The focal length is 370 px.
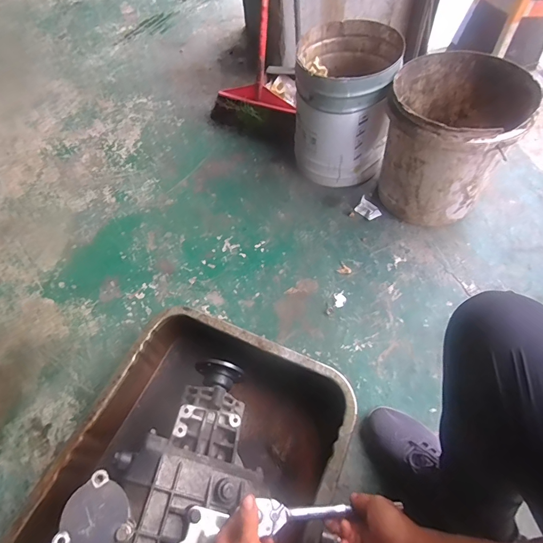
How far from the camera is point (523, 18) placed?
3.812 ft

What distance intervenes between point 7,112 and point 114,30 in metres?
0.653

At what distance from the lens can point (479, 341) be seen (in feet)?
1.233

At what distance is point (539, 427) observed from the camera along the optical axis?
354 millimetres

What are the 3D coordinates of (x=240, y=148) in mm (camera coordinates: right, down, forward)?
(-101, -399, 1155)

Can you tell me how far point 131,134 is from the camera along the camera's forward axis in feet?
4.105

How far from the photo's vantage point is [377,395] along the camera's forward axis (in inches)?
29.97

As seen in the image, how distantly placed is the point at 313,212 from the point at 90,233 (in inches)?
24.93

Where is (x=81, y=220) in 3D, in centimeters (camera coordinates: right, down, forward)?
(-55.5, -15.2, 103.8)

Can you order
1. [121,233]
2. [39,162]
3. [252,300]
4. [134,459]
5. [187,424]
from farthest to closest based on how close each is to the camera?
[39,162]
[121,233]
[252,300]
[187,424]
[134,459]

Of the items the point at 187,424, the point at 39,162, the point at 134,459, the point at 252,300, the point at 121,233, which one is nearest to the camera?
the point at 134,459

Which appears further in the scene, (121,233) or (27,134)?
(27,134)

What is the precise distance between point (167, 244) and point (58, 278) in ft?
0.973

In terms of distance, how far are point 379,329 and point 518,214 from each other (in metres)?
0.510

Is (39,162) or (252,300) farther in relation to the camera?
(39,162)

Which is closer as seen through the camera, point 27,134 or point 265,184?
point 265,184

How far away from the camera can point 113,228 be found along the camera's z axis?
3.344ft

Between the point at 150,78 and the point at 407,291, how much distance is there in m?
1.290

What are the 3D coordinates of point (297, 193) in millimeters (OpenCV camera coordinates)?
(73, -232, 1062)

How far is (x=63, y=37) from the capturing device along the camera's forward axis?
5.460 feet

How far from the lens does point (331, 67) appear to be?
0.984m

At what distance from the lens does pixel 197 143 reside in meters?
1.188

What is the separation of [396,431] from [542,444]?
34.4 cm
